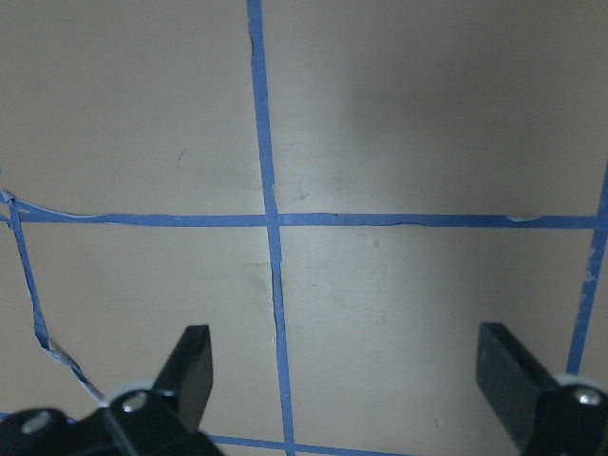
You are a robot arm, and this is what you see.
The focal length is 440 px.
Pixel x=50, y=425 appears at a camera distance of 9 centimetres.
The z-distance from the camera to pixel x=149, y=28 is 31 centimetres.
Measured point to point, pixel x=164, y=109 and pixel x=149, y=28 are 6 centimetres apart.
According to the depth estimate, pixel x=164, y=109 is 33 centimetres from the camera.
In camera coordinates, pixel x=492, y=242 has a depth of 33 centimetres.
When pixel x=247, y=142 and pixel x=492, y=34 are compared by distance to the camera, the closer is pixel x=492, y=34.
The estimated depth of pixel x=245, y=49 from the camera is 31 centimetres.
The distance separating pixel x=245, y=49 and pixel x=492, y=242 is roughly 23 centimetres.
